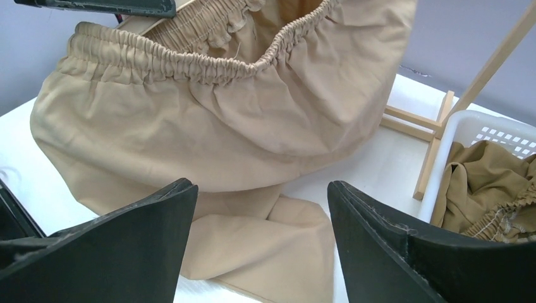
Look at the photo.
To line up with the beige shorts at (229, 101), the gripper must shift left.
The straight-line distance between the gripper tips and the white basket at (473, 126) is forty-three centimetres.
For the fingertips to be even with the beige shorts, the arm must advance ten centimetres.
